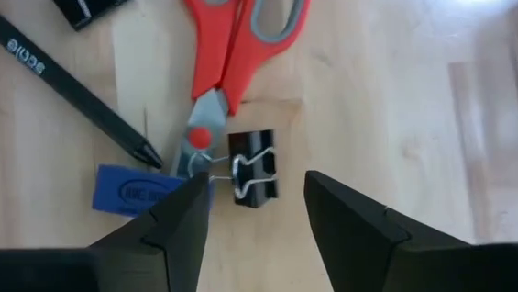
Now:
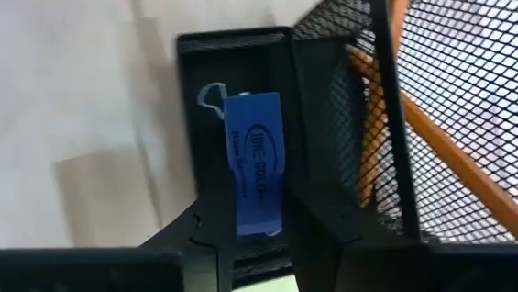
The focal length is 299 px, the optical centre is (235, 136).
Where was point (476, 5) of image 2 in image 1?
out of view
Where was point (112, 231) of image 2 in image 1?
[489, 138]
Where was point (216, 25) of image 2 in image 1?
out of view
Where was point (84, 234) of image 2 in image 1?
[468, 136]
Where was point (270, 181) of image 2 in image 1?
moved
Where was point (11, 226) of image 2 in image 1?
[414, 117]
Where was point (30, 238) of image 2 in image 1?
[427, 131]
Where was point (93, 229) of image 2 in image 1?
[475, 132]
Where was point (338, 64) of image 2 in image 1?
out of view
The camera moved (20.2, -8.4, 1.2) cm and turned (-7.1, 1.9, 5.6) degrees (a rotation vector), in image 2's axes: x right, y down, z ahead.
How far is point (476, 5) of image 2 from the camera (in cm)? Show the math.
Match in image 1: out of view, so can't triangulate
Estimated depth ≈ 19.5 cm
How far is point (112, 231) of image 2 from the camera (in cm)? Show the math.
Match in image 1: (489, 138)
Lens distortion: small
Without the rotation = (489, 138) rotated by (7.1, -1.9, -5.6) degrees = (472, 77)
Disparity in x = 472 - 112 = 360 px
Pixels from centre = 472 - 235 = 237 px
Depth = (focal length · move right - pixels from centre · move ahead) / disparity = (299 · 20.2 - 237 · 1.2) / 360 = (6039.8 - 284.4) / 360 = 5755.4 / 360 = 16.0 cm
